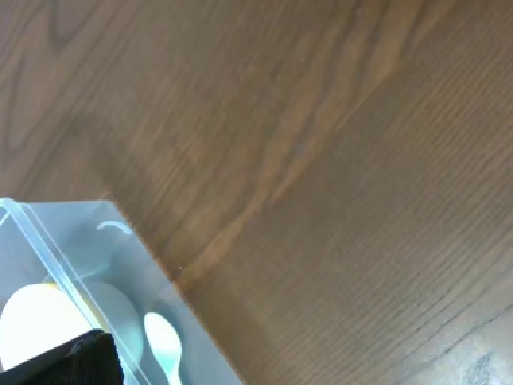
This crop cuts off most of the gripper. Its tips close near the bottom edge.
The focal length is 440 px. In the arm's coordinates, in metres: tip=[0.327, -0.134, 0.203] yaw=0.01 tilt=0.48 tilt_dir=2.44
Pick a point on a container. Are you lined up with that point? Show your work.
Container: pixel (49, 248)
Where the gripper would land: (439, 228)
Offset right in the picture ≈ -0.250 m
Offset up in the picture ≈ -0.016 m
Picture right, in the arm's axes = (cos(yaw), sin(yaw)) = (cos(0.01), sin(0.01)) = (1.000, 0.010)
Picture up, in the arm's axes = (-sin(yaw), cos(yaw)) = (-0.010, 1.000)
Move = offset right × picture right + offset up × picture up = -0.250 × (1.000, 0.010) + (-0.016) × (-0.010, 1.000) = (-0.250, -0.018) m
New position = tip + move = (0.327, -0.134) + (-0.250, -0.018) = (0.077, -0.152) m
Length of the move = √((-0.250)² + (-0.018)²) = 0.251 m
Lined up (within 0.02 m)? 0.251 ≥ 0.02, so no
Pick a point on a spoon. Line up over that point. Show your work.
Spoon: pixel (166, 343)
Where the gripper would land: (439, 228)
Offset right in the picture ≈ -0.231 m
Offset up in the picture ≈ -0.120 m
Picture right, in the arm's axes = (cos(yaw), sin(yaw)) = (cos(0.01), sin(0.01)) = (1.000, 0.010)
Picture up, in the arm's axes = (-sin(yaw), cos(yaw)) = (-0.010, 1.000)
Move = offset right × picture right + offset up × picture up = -0.231 × (1.000, 0.010) + (-0.120) × (-0.010, 1.000) = (-0.230, -0.122) m
New position = tip + move = (0.327, -0.134) + (-0.230, -0.122) = (0.097, -0.256) m
Length of the move = √((-0.230)² + (-0.122)²) = 0.260 m
Lined up before moving (within 0.02 m)? 0.260 ≥ 0.02, so no
